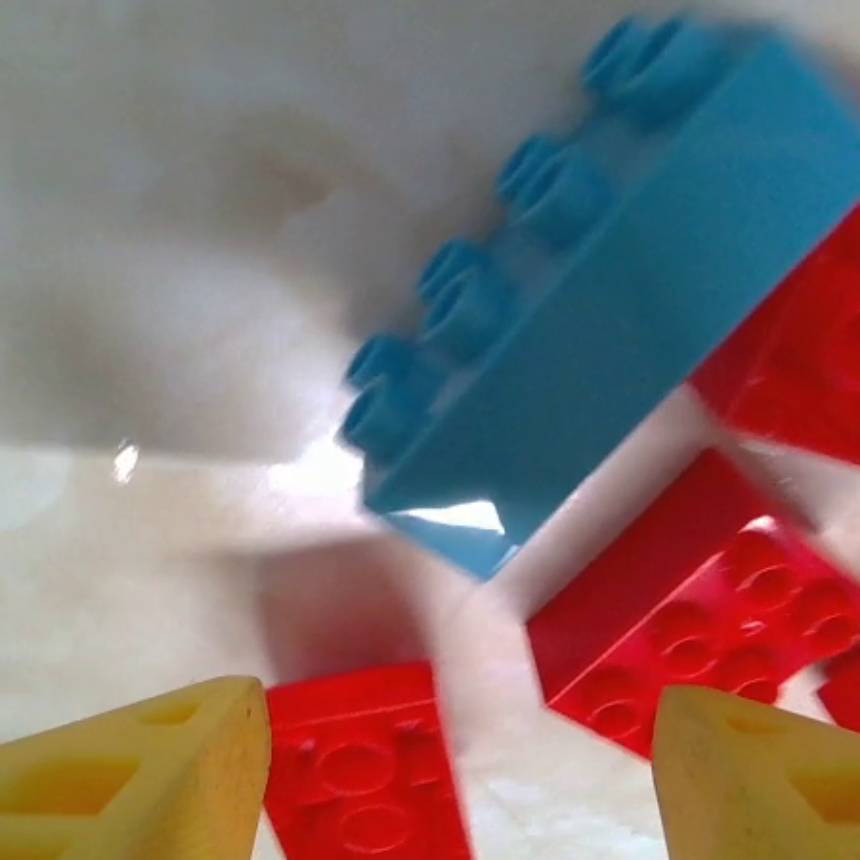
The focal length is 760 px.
Is a rightward sweep from the image centre the one that risks meeting the blue brick at (719, 155)?
Options: yes | no
yes
If the gripper traveled in a straight line from the camera to each object, which trip would be longer, the red lego at (709, 595) or the blue brick at (719, 155)?
Options: the red lego | the blue brick
the red lego
For a narrow frame that holds only half the photo, left or right, which half should go in so the blue brick at (719, 155) is excluded?
Options: right | left
left
